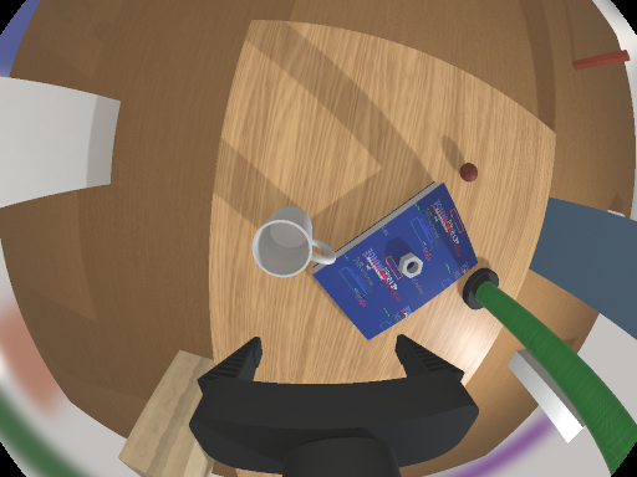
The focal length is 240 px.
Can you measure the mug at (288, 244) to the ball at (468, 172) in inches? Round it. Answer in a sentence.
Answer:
In the real scene, the mug at (288, 244) and the ball at (468, 172) are separated by 12 inches, point to point.
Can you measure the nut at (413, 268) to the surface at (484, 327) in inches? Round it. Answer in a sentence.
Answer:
In the real scene, the nut at (413, 268) and the surface at (484, 327) are separated by 12 inches, point to point.
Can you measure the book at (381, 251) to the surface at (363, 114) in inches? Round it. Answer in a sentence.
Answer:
In the real scene, the book at (381, 251) and the surface at (363, 114) are separated by 8 inches, point to point.
